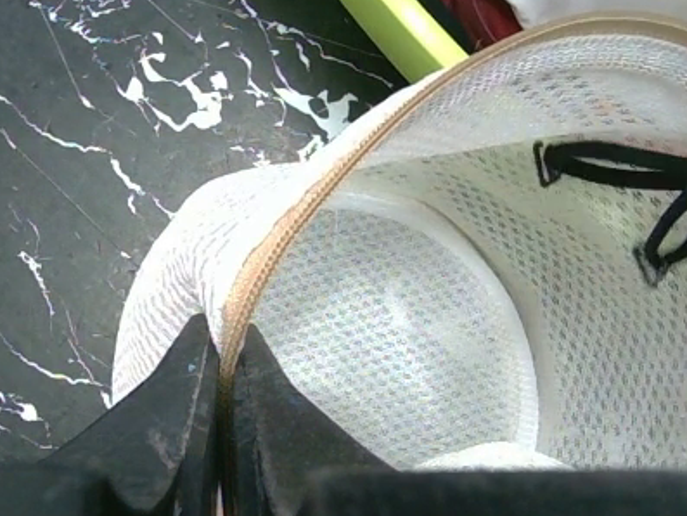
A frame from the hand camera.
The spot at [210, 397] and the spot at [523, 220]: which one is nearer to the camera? The spot at [210, 397]
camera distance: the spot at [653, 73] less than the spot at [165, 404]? No
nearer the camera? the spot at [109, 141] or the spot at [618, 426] The spot at [618, 426]
